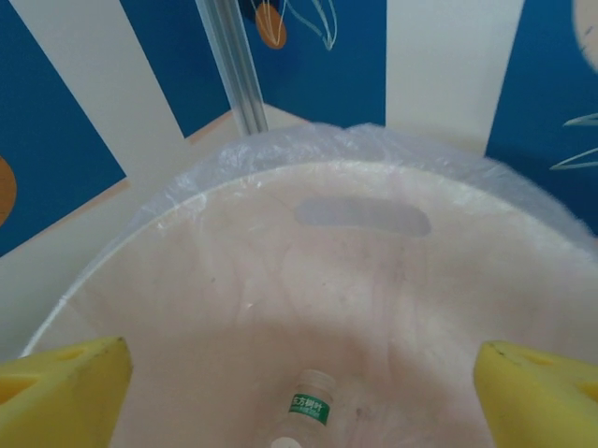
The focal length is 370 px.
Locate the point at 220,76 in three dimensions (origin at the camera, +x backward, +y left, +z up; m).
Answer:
(-0.586, 0.126, 0.237)

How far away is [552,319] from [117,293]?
235mm

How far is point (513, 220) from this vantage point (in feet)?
0.63

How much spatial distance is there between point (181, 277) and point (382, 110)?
326 mm

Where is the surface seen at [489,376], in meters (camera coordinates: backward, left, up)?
(-0.087, -0.046, -0.037)

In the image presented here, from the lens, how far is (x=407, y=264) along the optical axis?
0.903 ft

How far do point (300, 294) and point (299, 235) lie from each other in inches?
2.81

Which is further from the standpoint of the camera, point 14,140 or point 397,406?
point 14,140

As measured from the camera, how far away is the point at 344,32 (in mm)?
413

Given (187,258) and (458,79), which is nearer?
(187,258)

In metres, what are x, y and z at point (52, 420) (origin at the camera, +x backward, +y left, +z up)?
(-0.067, 0.045, -0.036)

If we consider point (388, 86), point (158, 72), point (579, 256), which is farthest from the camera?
point (158, 72)

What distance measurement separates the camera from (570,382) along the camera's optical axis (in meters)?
0.07

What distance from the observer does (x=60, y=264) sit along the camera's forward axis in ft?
1.75

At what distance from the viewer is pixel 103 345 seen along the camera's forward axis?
0.08 m

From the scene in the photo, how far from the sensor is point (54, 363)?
7.5 centimetres

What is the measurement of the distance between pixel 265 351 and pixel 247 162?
0.19m

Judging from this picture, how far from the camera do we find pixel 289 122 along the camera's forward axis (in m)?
0.61

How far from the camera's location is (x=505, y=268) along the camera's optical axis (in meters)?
0.21

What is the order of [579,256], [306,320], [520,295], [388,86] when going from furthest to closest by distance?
1. [388,86]
2. [306,320]
3. [520,295]
4. [579,256]

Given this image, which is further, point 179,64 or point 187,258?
point 179,64

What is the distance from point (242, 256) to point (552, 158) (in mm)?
293

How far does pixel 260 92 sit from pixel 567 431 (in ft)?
2.02
